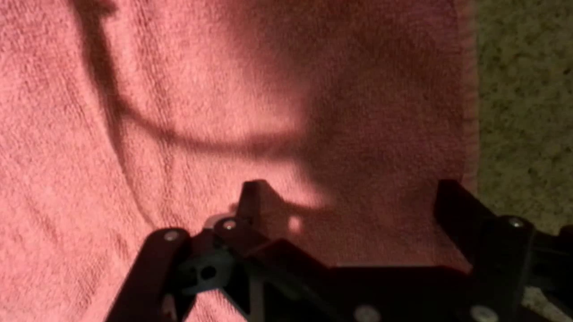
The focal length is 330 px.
Prompt: Seen from the camera, which is farther off, the point at <434, 308> or the point at <329, 215>?
Response: The point at <329, 215>.

Prompt: Estimate how far from the lens the point at <184, 56> is. Roughly is fine. Say it as you would aloud.
Response: One hundred fifty-four millimetres.

Prompt: Find the distance between the point at <316, 212> and the camera. Roughly is fine. Say it as you would aloud.
Response: One hundred seventy-four millimetres.

Prompt: From this vantage point, how far off is the point at <37, 117>? Roughly is fine. Say it as you would aloud.
Response: One hundred fifty-nine millimetres.

Prompt: Roughly how far is the point at <126, 212> from the point at <184, 56> in the actual scene? Roughly is fine. Say it as you would aloud.
Response: Eighty-six millimetres.

Prompt: In the actual world, the point at <66, 258> is how far from the point at <37, 117>? Roughly is fine. Say it as you would aloud.
Response: Seventy-seven millimetres.

Prompt: What's the distance from my viewpoint to the point at <66, 258>? Roughly is fine. Say it as you would aloud.
Response: One hundred seventy-nine millimetres.

Prompt: Find the distance between the point at <126, 212> and the camera. Roughly is fine. Say it as you would aloud.
Response: One hundred seventy-two millimetres.

